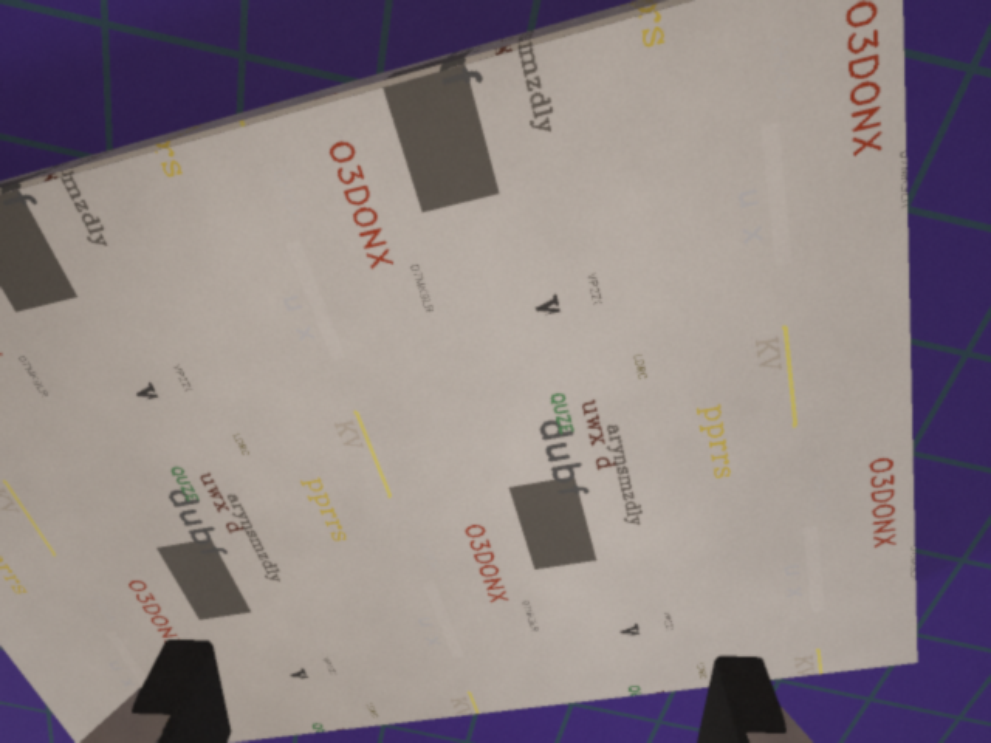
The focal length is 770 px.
Is the point at (533, 550) left or right of the robot hand?
=> right
what move, relative to the hand itself, reaches the point at (888, 155)
=> right: 7.1cm; up: 5.2cm; forward: 7.0cm
Given the gripper's current pointing direction, how far ahead of the fingertips is the book?
=> 7.5cm
Q: in the end effector's frame, how should the end effector translate to align with the point at (500, 47)?
=> right: 0.3cm; up: 6.9cm
If the hand keeps moving straight where it points, how far until the fingertips are level with the point at (500, 47)?
=> 7.6cm
Where along the depth axis is the point at (533, 550), counting from the camera?
=> 18.1cm
